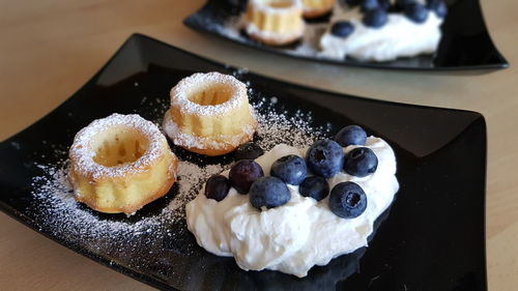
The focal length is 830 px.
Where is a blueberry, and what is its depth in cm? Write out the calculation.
Pixel: (268, 193)
Endpoints: (249, 194), (289, 191)
Span in the image = sqrt((289 - 249)^2 + (194 - 191)^2) = 40 px
Actual span: about 1.6 cm
Depth = focal length * actual span / span in the image = 830 * 1.6 / 40 = 33.2 cm
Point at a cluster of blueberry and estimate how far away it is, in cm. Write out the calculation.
Pixel: (296, 175)
Endpoints: (205, 185), (377, 165)
Span in the image = sqrt((377 - 205)^2 + (185 - 165)^2) = 173 px
Actual span: about 7.3 cm
Depth = focal length * actual span / span in the image = 830 * 7.3 / 173 = 35.0 cm
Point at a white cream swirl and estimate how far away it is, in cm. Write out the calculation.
Pixel: (292, 220)
Endpoints: (197, 240), (396, 191)
Span in the image = sqrt((396 - 197)^2 + (240 - 191)^2) = 205 px
Actual span: about 8.3 cm
Depth = focal length * actual span / span in the image = 830 * 8.3 / 205 = 33.6 cm
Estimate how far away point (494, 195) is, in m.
0.39
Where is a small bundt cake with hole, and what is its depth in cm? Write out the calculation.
Pixel: (120, 164)
Endpoints: (69, 171), (175, 156)
Span in the image = sqrt((175 - 69)^2 + (171 - 156)^2) = 107 px
Actual span: about 4.8 cm
Depth = focal length * actual span / span in the image = 830 * 4.8 / 107 = 37.2 cm
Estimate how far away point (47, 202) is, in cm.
36.2
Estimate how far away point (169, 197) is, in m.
0.38
